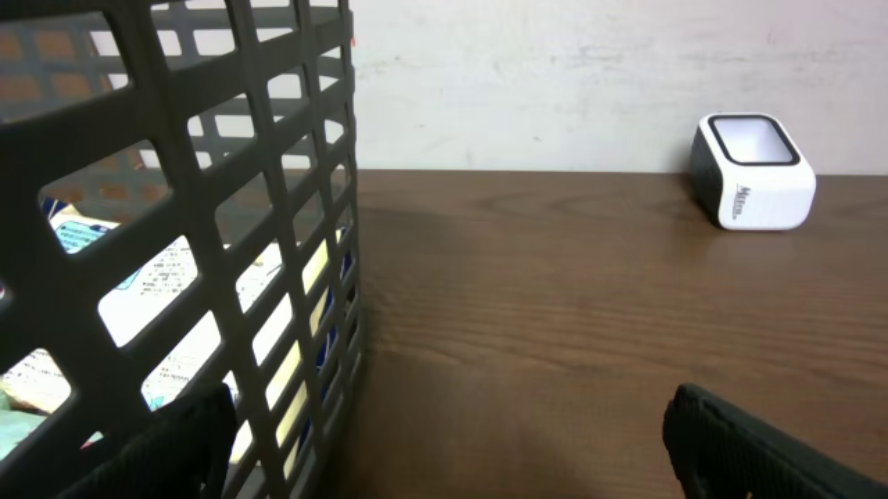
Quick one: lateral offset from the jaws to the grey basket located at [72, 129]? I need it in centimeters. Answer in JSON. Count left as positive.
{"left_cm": 5.9}
